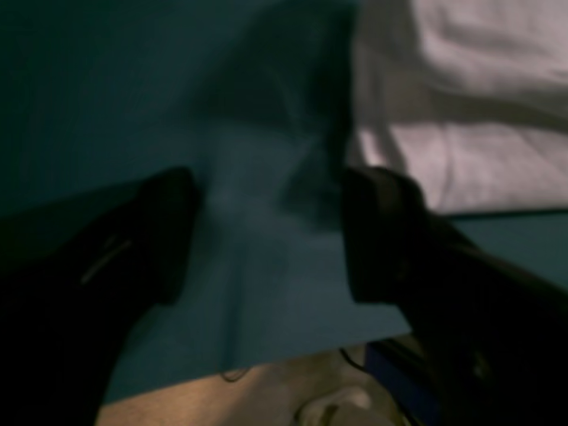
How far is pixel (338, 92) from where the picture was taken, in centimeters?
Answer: 13.3 cm
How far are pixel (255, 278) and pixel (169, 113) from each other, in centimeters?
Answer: 7.0 cm
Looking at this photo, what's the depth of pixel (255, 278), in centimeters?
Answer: 13.1 cm
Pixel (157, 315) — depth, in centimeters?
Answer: 11.6 cm
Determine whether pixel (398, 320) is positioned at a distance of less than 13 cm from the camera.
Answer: No
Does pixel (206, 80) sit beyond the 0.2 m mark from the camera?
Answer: No
